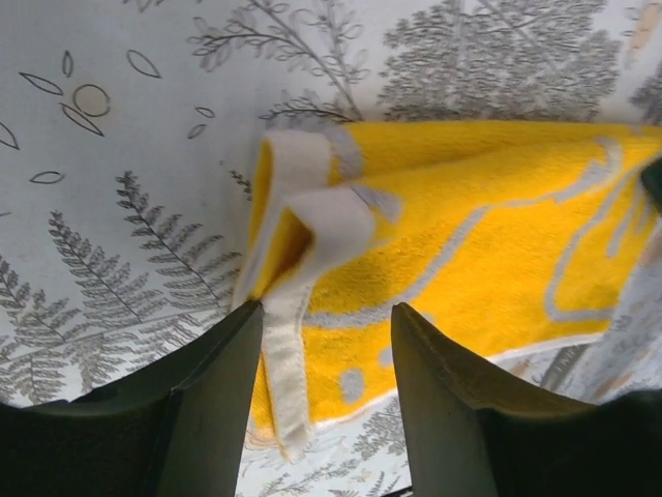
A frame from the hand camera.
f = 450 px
The camera sees the point at (321,106) at a depth of 128 mm.
In this image, the depth of the point at (431,331) is roughly 113 mm.
The point at (132,259) sits 127 mm from the camera.
In the real scene, the point at (321,106) and the point at (10,127) are separated by 75 mm, point to point.
The distance separating the point at (431,331) and the point at (132,259) is roughly 85 mm.
The distance of the point at (146,47) from the point at (451,125) is about 96 mm.
Between the point at (451,125) and the point at (454,361), the object deeper in the scene is the point at (451,125).
